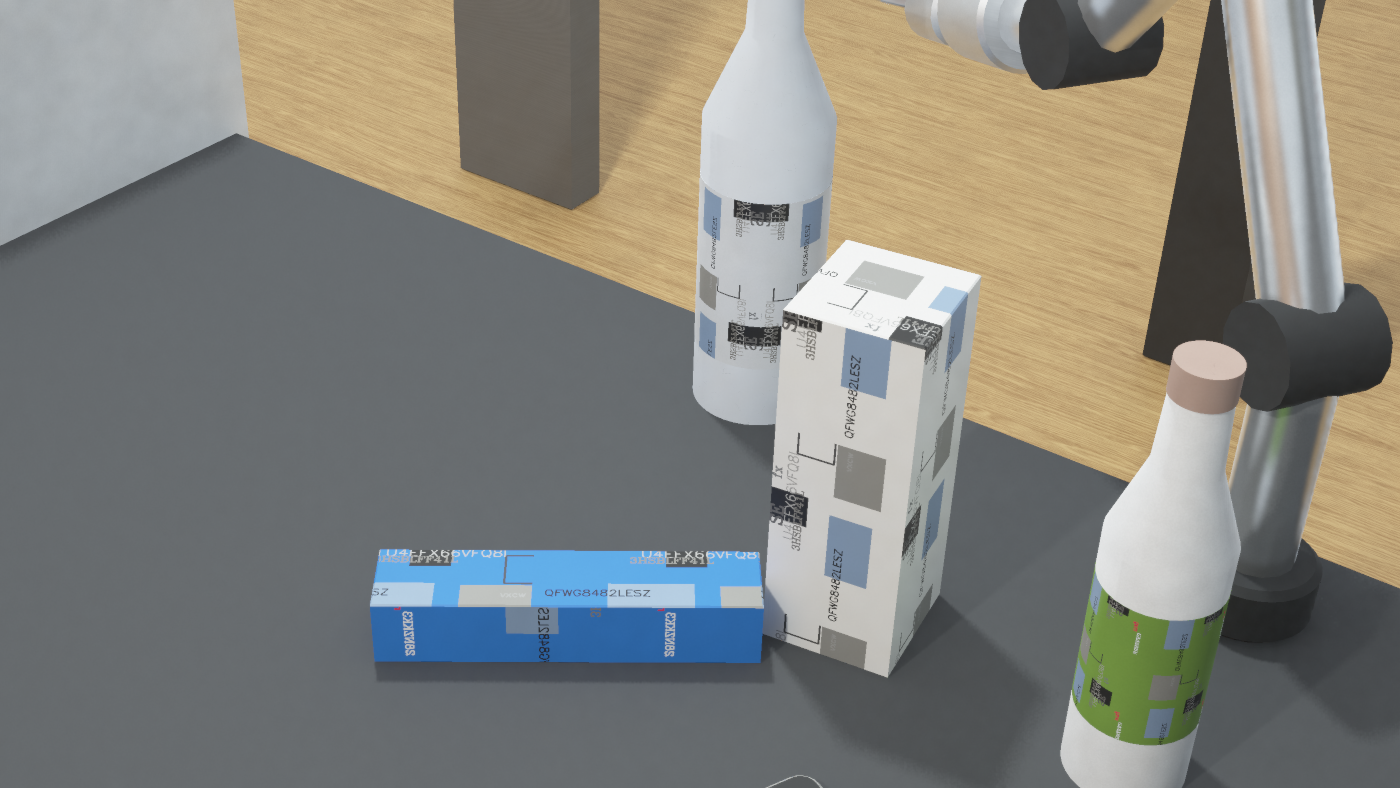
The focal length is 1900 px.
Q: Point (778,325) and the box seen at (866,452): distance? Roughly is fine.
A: ~22cm
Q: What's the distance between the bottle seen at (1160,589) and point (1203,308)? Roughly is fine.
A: ~162cm
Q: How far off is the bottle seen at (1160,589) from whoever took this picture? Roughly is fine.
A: ~82cm
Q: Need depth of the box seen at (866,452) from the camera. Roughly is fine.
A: ~90cm
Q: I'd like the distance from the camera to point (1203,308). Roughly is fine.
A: ~237cm
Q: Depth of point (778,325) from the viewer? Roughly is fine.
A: ~111cm
